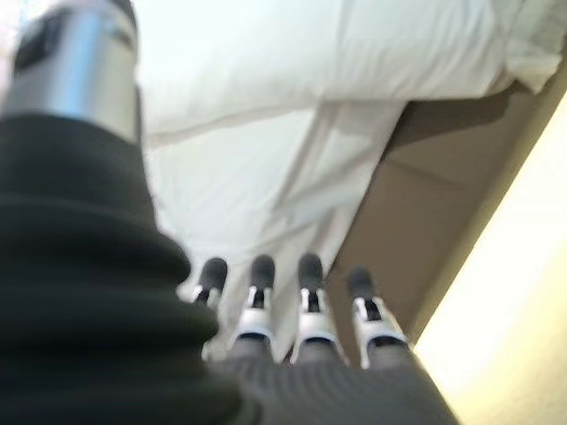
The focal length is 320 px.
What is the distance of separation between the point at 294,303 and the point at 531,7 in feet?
1.79

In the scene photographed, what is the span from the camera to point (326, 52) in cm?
45.2

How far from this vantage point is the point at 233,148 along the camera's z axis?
0.69m

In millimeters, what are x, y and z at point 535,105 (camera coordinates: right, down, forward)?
(327, -139, 445)

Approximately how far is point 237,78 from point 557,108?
47.9 centimetres

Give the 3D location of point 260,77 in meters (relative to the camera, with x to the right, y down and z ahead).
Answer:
(-0.039, -0.217, 0.536)

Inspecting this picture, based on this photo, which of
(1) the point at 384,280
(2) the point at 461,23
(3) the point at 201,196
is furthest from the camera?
(3) the point at 201,196

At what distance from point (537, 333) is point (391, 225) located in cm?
27.9

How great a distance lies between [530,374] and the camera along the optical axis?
506 millimetres

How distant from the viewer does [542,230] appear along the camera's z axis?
1.783 ft

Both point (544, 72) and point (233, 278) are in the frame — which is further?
point (233, 278)

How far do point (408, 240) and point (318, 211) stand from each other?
15.1 cm

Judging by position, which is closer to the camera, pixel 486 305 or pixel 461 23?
pixel 461 23

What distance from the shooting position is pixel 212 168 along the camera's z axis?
2.473ft

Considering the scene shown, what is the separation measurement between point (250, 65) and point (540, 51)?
395 millimetres

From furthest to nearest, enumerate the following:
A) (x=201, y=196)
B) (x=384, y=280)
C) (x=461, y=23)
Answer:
1. (x=201, y=196)
2. (x=384, y=280)
3. (x=461, y=23)

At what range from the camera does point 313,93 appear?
0.48 meters

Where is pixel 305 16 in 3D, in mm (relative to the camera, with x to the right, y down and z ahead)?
(30, -274, 476)

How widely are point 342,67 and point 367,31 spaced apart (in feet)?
0.16

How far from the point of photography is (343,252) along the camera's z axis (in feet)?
1.95

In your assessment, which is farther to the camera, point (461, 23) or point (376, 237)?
point (376, 237)

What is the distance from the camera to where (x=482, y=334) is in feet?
1.86

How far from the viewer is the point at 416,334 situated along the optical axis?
1.745 feet
